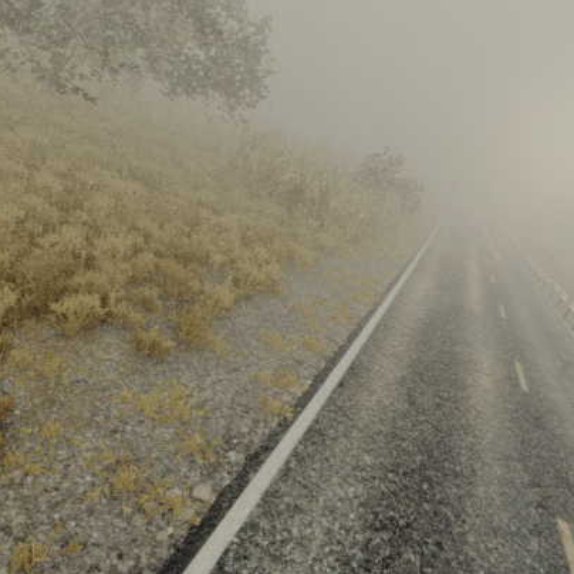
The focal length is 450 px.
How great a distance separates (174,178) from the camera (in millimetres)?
13454

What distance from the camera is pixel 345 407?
254 inches

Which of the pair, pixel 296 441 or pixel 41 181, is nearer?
pixel 296 441

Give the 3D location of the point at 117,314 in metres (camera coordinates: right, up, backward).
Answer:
(-2.24, -0.36, -6.55)

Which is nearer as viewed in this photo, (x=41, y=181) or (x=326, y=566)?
(x=326, y=566)

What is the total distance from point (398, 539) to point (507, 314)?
1286 cm

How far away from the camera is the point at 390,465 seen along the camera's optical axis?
5590 millimetres

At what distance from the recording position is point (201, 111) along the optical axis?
31.7m

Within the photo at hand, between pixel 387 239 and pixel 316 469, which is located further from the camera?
pixel 387 239

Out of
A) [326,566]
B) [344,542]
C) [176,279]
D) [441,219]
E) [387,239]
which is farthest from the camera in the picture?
[441,219]

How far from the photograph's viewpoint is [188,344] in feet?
22.1

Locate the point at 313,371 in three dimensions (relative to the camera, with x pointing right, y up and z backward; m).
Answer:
(0.46, -1.34, -7.32)

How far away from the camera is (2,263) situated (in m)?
6.50

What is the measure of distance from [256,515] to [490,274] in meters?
20.6

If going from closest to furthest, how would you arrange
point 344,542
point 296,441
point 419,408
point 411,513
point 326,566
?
1. point 326,566
2. point 344,542
3. point 411,513
4. point 296,441
5. point 419,408

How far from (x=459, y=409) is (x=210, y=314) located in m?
4.48

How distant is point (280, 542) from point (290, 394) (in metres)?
2.48

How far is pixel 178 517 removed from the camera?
4218 mm

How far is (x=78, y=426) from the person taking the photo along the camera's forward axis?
15.7 ft

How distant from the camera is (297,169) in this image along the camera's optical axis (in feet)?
59.0

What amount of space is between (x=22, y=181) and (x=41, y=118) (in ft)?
17.4

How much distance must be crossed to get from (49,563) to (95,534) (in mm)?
355
